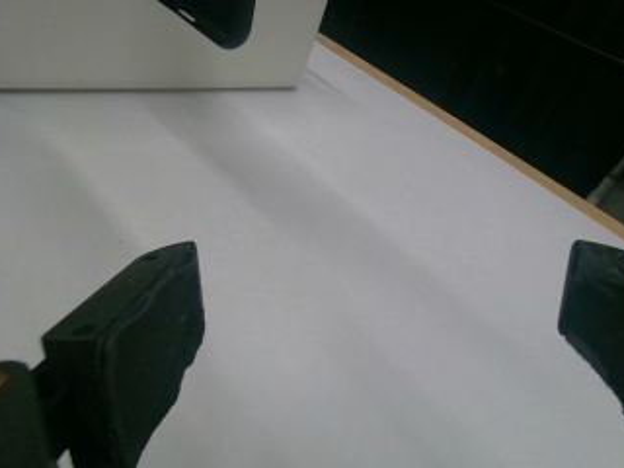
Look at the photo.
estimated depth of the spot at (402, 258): 0.266 m
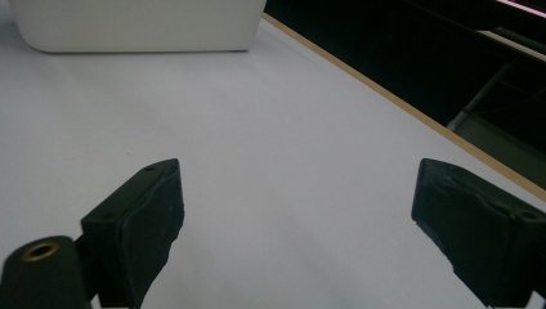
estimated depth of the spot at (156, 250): 0.073 m
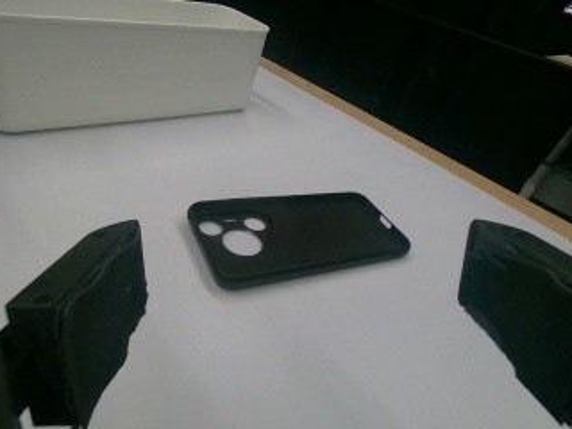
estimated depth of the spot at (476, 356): 0.248 m
